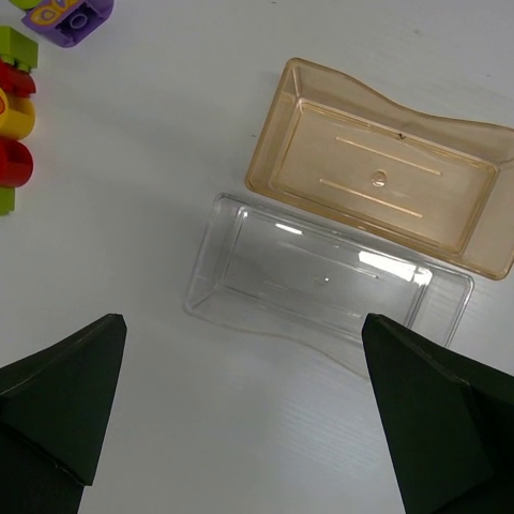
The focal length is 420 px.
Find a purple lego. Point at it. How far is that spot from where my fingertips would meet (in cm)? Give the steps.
Where the fingertips would meet: pixel (243, 323), depth ≈ 14.9 cm
Purple lego: pixel (65, 21), depth ≈ 30.4 cm
Ahead = object depth - fingertip depth = 30.4 - 14.9 = 15.5 cm
Right of the fingertips ≈ -13.2 cm
Down from the fingertips ≈ -19.7 cm
Straight-line distance = √(ahead² + right² + down²) = √(15.5² + (-13.2)² + (-19.7)²) = 28.3 cm
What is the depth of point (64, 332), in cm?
35.2
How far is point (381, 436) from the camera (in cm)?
32.1
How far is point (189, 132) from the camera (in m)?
0.318
